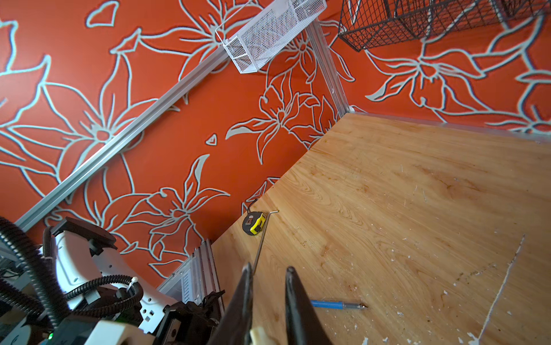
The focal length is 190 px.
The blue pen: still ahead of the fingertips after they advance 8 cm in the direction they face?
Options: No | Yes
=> Yes
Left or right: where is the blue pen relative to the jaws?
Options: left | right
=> right
